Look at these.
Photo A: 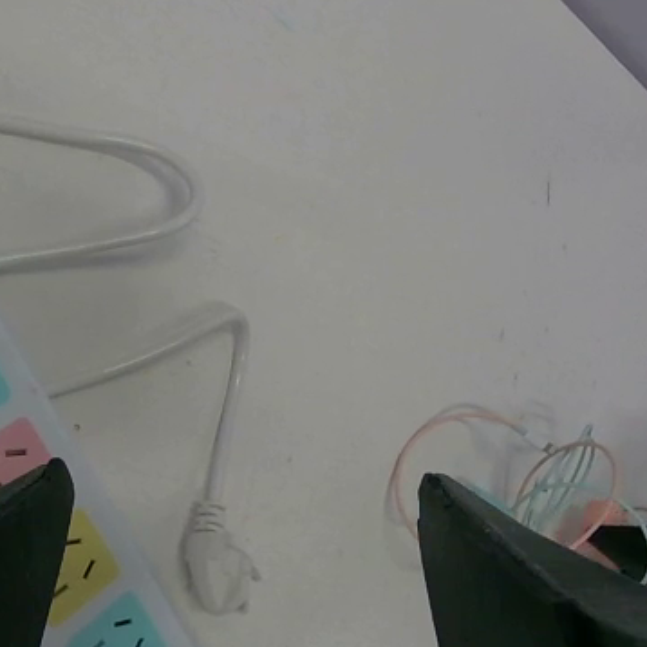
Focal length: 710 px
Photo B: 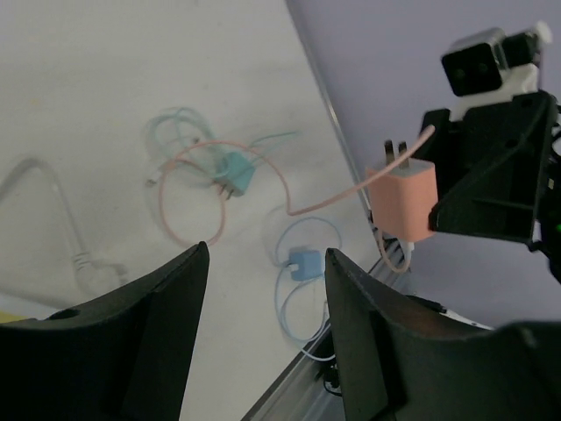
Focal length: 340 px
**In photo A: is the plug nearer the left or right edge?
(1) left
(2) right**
(1) left

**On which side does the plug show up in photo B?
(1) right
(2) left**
(1) right

